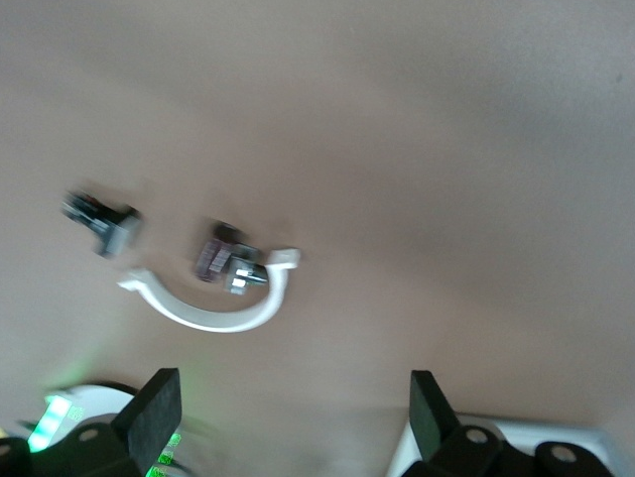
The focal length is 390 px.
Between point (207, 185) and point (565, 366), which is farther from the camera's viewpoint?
point (565, 366)

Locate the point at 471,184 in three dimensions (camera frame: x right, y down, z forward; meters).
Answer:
(0.139, -0.049, 0.352)

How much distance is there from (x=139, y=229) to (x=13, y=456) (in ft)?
1.103

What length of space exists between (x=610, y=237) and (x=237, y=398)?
20.07 inches

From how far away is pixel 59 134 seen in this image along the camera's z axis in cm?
35.1

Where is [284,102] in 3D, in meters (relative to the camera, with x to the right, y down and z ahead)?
(-0.027, -0.112, 0.322)

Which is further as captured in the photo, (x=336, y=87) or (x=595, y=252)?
(x=595, y=252)

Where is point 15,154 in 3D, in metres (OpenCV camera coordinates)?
(-0.283, -0.078, 0.366)

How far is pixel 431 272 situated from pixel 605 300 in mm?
195

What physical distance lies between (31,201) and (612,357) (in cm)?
68.2

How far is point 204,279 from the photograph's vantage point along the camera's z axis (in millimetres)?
408

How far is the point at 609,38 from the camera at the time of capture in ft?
0.919

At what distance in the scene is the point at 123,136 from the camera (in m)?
0.349

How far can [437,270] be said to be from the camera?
0.412 metres

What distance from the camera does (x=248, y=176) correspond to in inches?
14.31

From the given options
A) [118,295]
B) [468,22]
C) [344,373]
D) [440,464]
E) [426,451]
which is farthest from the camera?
[344,373]

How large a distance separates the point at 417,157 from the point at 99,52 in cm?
27.3

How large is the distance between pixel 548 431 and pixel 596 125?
0.454 meters

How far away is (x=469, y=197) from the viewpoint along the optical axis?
1.180 feet

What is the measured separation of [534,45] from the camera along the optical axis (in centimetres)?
28.5

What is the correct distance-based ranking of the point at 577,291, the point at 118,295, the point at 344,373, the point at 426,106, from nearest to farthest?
the point at 426,106
the point at 577,291
the point at 118,295
the point at 344,373

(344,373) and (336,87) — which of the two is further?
(344,373)

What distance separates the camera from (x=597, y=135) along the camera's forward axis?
1.049 feet
